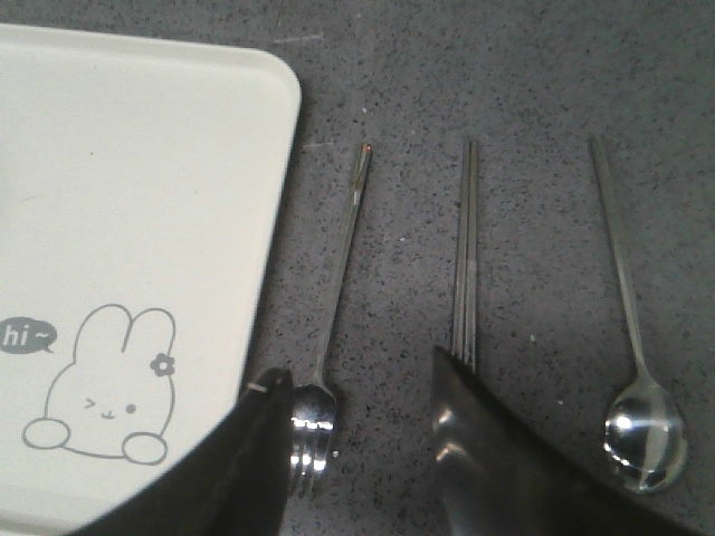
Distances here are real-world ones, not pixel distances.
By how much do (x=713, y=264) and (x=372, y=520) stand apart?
21.3 centimetres

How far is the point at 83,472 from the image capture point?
9.78 inches

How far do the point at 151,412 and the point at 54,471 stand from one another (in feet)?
0.155

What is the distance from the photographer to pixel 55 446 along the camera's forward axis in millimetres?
252

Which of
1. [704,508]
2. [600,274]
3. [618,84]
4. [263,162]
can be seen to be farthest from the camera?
[618,84]

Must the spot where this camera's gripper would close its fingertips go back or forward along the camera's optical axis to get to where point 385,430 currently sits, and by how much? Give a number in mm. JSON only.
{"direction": "forward", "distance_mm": 139}

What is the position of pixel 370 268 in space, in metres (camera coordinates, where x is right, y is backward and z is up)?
(0.008, -0.286, -0.007)

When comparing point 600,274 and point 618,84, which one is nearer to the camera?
point 600,274

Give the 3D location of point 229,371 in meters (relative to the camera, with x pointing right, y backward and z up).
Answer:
(-0.060, -0.265, -0.056)

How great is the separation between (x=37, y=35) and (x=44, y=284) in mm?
159

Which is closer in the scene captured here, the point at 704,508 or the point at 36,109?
the point at 704,508

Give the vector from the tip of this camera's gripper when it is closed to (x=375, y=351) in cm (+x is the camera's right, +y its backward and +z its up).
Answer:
(0.8, -15.3, -1.5)

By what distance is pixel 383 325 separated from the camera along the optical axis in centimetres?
27.4

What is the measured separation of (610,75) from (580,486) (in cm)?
31.9

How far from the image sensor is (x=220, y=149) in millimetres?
311

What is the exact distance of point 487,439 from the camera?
0.082m

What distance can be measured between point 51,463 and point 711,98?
0.398 m

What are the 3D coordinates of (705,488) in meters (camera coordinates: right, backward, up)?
(0.156, -0.245, -0.104)

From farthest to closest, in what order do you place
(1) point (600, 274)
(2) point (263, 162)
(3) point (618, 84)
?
1. (3) point (618, 84)
2. (2) point (263, 162)
3. (1) point (600, 274)

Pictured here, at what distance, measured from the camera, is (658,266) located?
0.285 m

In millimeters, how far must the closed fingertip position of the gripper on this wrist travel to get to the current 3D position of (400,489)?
150

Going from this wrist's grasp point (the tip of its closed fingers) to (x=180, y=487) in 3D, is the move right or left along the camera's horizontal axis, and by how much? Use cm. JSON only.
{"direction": "left", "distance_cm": 2.5}

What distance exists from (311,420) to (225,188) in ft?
0.435

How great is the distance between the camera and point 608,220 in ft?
0.964

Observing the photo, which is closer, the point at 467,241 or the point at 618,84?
the point at 467,241

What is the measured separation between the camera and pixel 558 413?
25.8cm

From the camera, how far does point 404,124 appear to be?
1.048 ft
